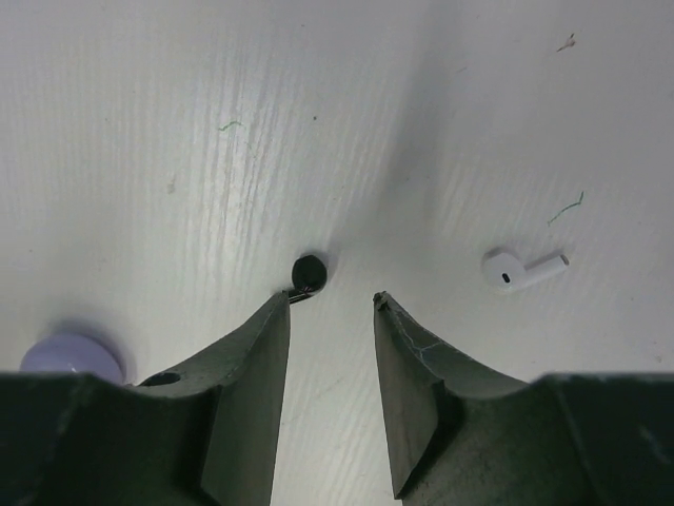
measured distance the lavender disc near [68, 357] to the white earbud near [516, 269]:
20.6 centimetres
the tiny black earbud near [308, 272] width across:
1.5 centimetres
